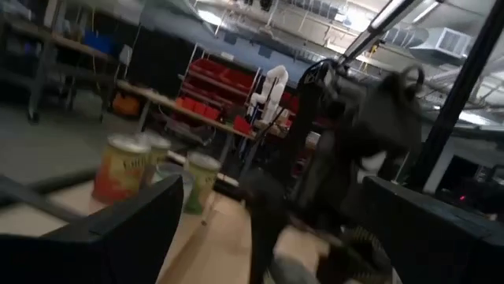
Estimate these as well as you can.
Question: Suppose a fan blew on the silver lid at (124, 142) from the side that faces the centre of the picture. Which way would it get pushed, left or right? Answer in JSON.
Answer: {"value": "left"}

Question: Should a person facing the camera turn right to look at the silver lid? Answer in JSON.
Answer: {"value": "yes"}

